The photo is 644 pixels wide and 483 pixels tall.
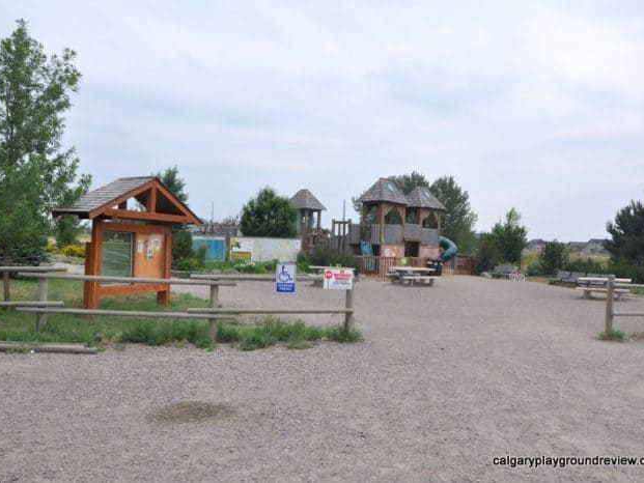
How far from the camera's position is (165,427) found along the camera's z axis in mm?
5260

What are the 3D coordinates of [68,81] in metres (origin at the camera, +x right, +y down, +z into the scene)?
(-5.41, -3.42, 12.73)

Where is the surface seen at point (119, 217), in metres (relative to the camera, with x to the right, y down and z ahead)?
(-4.29, -0.52, 12.64)

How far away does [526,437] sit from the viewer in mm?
5301

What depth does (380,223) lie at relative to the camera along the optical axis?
114ft

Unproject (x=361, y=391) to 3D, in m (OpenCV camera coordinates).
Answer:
(0.44, 1.69, 6.73)

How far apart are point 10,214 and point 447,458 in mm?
9247

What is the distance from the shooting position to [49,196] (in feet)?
40.7

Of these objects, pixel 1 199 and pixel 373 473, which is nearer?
pixel 373 473

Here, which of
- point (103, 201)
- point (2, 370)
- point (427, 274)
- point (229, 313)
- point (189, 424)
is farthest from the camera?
point (427, 274)

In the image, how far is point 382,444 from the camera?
501 centimetres

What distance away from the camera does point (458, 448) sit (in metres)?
4.98

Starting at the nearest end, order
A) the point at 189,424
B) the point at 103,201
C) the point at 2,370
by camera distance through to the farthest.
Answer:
the point at 189,424 < the point at 2,370 < the point at 103,201

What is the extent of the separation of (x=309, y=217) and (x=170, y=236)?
2689 cm

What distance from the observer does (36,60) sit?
12396mm

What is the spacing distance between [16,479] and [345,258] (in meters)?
27.2

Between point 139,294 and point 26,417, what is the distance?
35.8ft

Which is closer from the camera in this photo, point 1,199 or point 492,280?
point 1,199

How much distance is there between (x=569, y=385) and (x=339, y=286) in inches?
155

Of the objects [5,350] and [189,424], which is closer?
[189,424]

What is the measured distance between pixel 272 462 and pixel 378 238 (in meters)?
30.2

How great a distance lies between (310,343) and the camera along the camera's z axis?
376 inches

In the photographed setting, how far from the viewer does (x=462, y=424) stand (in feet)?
18.5
